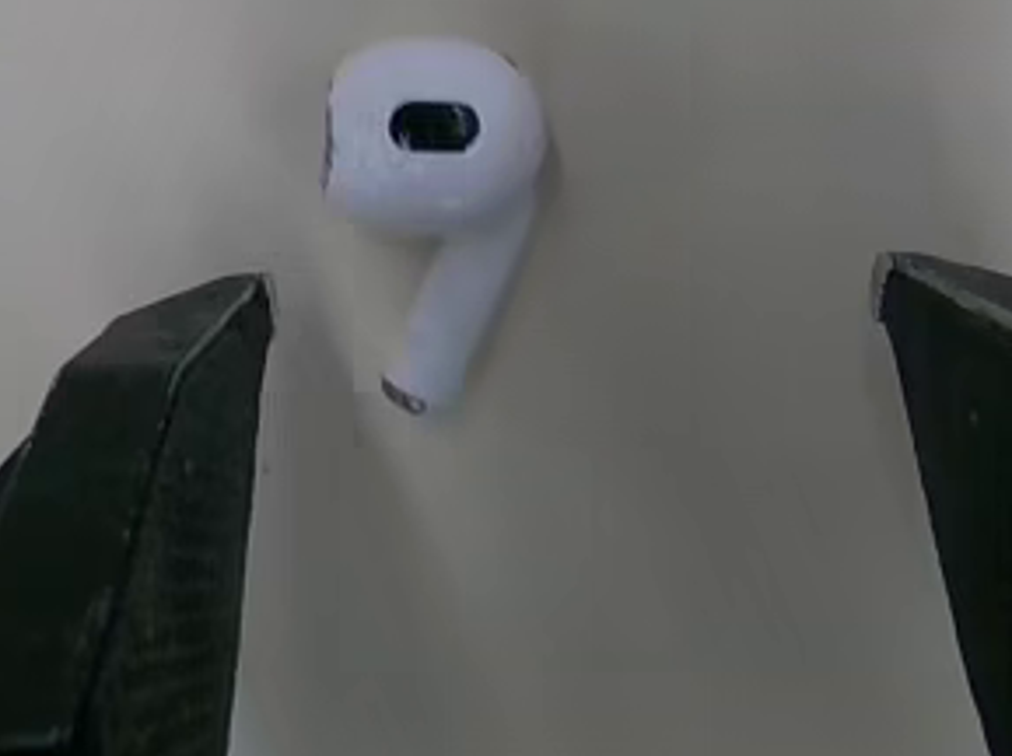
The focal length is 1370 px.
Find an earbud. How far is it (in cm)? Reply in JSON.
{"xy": [435, 197], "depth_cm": 10.6}
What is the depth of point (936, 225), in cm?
11.4
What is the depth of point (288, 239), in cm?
11.1
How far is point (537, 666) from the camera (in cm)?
11.9
